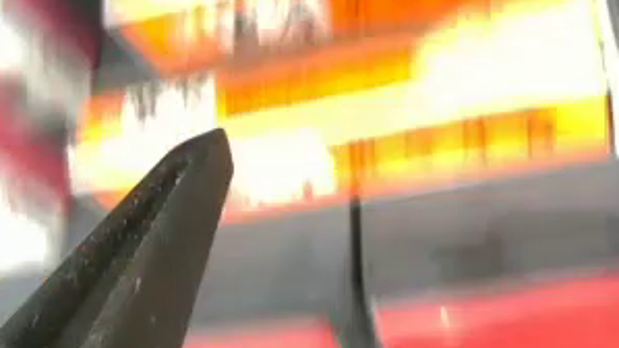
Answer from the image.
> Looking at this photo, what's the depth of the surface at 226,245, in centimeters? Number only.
26.7
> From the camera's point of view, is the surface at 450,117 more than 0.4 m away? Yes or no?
no
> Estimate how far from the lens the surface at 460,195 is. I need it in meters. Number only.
0.235
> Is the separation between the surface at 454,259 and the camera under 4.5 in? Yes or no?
no
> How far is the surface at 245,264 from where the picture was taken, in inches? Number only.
10.2
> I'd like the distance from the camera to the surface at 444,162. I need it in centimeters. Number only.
23.5
